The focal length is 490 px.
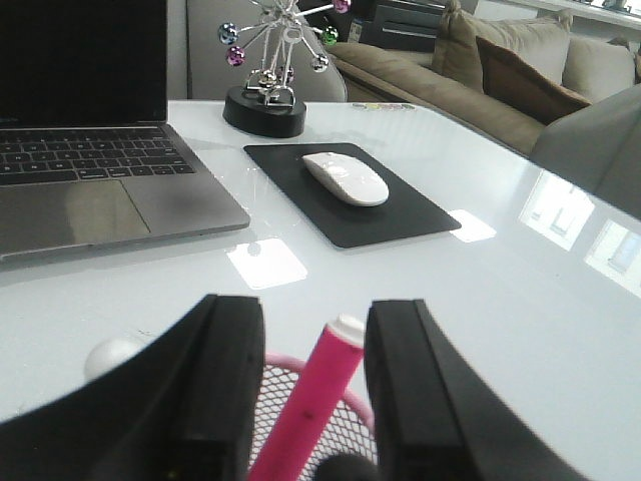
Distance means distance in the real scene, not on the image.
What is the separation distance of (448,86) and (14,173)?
1190 millimetres

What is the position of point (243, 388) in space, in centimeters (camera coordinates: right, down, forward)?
(-1.3, 2.9, 8.3)

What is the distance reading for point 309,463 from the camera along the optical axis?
0.24m

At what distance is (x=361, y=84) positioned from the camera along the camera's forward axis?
1.53m

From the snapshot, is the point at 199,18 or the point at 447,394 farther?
the point at 199,18

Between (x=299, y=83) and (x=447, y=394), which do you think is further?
(x=299, y=83)

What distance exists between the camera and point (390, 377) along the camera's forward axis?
0.279 ft

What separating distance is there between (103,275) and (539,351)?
12.37 inches

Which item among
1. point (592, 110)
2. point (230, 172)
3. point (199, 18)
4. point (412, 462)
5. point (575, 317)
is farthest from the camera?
point (592, 110)

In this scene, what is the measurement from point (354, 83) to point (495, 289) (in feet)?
4.02

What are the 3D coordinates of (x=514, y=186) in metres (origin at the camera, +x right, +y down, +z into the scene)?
(0.253, -0.041, 0.648)

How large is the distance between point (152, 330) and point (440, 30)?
159.2 centimetres

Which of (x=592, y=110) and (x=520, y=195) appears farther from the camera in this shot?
(x=592, y=110)

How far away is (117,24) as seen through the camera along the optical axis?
0.48m

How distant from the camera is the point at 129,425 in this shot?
0.214ft

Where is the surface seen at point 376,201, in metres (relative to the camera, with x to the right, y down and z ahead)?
(0.054, -0.016, 0.481)

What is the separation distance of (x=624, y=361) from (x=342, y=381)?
0.35 meters

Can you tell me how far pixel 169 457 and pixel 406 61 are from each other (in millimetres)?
1549

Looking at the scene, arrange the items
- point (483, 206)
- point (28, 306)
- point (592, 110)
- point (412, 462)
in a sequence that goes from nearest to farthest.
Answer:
point (412, 462) < point (28, 306) < point (483, 206) < point (592, 110)

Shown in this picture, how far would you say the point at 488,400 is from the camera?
7.9cm

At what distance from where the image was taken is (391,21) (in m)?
1.81

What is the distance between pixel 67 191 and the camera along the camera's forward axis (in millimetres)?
385

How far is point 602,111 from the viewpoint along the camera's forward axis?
84.1 centimetres
